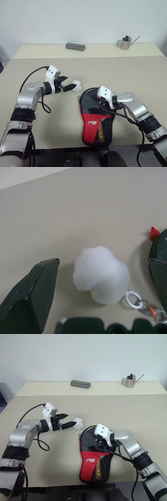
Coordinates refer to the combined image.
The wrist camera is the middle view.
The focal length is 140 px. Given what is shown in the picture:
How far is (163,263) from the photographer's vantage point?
8.4cm

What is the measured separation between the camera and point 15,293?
0.207ft

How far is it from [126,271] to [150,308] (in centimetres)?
4.8

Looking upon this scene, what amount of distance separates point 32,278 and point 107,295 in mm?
82

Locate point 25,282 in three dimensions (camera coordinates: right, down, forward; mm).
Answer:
(-28, 15, 68)

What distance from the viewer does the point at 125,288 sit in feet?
0.446

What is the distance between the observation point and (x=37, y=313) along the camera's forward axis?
0.218ft

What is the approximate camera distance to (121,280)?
0.130 meters

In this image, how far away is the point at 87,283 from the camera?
12.6 centimetres

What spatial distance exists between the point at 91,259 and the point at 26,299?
7.6 centimetres

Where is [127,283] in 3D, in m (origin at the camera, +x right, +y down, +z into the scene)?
(0.044, 0.033, 0.136)

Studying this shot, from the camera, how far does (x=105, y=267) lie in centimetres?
12.4

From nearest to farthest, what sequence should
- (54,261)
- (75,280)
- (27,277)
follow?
(27,277), (54,261), (75,280)

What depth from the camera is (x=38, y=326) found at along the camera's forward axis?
67mm

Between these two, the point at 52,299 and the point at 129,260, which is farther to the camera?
the point at 129,260

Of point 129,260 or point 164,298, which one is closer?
point 164,298
